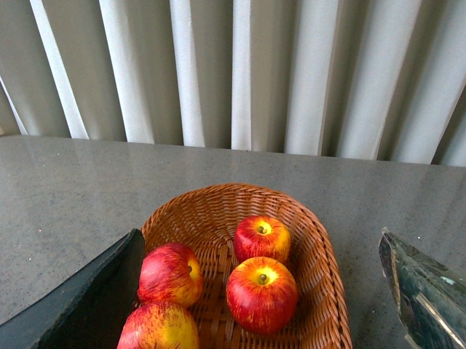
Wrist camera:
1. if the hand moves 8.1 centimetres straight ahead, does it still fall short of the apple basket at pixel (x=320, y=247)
Yes
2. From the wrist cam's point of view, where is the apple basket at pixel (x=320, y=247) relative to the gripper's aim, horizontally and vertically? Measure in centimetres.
right 9.3 and down 16.8
